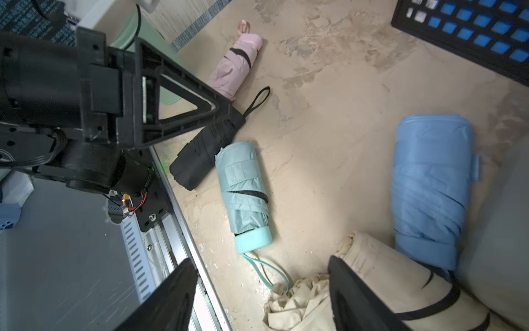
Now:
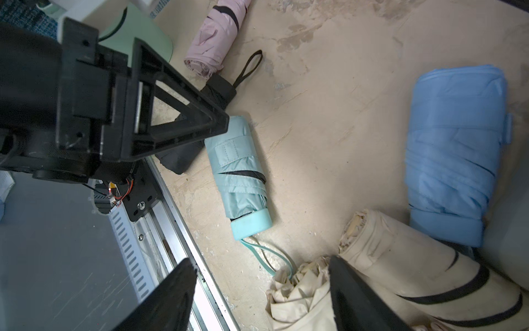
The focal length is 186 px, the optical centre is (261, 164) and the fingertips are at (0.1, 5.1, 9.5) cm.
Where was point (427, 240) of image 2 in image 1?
[407, 261]
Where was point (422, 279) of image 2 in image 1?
[401, 295]
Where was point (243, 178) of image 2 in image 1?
[248, 197]
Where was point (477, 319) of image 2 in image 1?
out of view
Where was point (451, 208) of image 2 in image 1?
[429, 234]
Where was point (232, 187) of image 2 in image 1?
[237, 205]
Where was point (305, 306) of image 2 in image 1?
[298, 316]
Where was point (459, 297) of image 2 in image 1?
[435, 313]
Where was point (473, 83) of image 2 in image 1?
[444, 129]
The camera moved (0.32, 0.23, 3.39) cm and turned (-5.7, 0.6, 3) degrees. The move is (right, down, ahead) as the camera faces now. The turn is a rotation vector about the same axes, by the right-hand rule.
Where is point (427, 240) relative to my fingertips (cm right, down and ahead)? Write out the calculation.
Same point in image 1: (407, 261)
Lens distortion: small
Corrected for the turn = (407, 261) rotated by (5.7, -0.6, -3) degrees = (402, 231)
Shift in x = 402 - 427 = -25 px
Pixels from centre = 402 - 261 = 141 px
Depth = (focal length · move right - pixels from centre · move ahead) / shift = (186 · 0.32 - 141 · 3.39) / (-25) = (59.52 - 477.99) / (-25) = -418.47 / (-25) = 16.7 cm
Right of the camera ≈ 15.0 cm
Down from the camera ≈ 6.4 cm
Offset = (right, down, depth) - fingertips = (15.0, 6.4, 16.7) - (0.1, 5.1, 9.5) = (14.9, 1.3, 7.2) cm
Between the fingers? no
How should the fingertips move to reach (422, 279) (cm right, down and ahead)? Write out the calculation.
Same point in image 1: (401, 295)
Lens distortion: small
Corrected for the turn = (401, 295) rotated by (5.7, -0.6, -3) degrees = (396, 261)
Shift in x = 396 - 422 = -26 px
Pixels from centre = 396 - 261 = 135 px
Depth = (focal length · move right - pixels from centre · move ahead) / shift = (186 · 0.32 - 135 · 3.39) / (-26) = (59.52 - 457.65) / (-26) = -398.13 / (-26) = 15.3 cm
Right of the camera ≈ 13.3 cm
Down from the camera ≈ 8.8 cm
Offset = (right, down, depth) - fingertips = (13.3, 8.8, 15.3) - (0.1, 5.1, 9.5) = (13.2, 3.7, 5.8) cm
Between the fingers? no
